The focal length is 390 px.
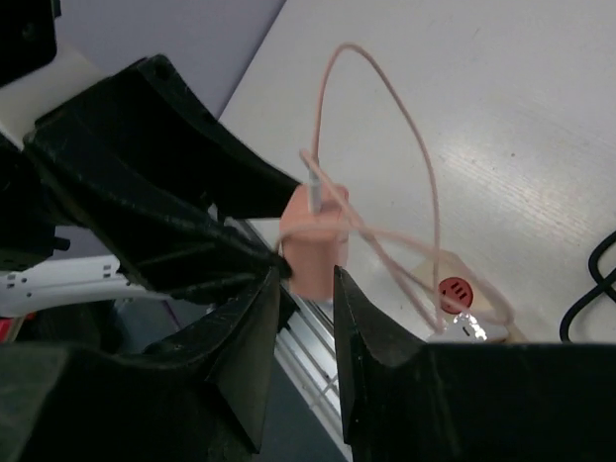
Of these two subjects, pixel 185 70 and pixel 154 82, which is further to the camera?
pixel 185 70

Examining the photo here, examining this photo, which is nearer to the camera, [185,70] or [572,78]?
[572,78]

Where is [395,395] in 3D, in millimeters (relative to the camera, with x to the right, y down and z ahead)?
(9, 17, 41)

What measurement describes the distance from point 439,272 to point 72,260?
1.408ft

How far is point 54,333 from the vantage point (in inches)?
39.01

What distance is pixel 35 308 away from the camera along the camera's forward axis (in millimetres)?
468

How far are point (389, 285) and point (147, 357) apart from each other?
0.41 meters

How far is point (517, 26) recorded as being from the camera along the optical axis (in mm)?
420

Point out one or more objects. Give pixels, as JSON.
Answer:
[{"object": "black cable", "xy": [570, 310]}]

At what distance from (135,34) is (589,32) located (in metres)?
0.59

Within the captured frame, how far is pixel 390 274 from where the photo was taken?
1.511ft

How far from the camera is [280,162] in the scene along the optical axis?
61.7 centimetres

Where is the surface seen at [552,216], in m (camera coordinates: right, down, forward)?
(0.236, -0.014, 0.367)

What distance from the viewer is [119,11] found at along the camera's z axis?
1.827ft

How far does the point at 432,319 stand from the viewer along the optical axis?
0.42m

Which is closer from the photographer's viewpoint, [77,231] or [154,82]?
[154,82]

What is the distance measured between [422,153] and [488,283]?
0.560 ft

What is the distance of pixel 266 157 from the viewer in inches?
25.14
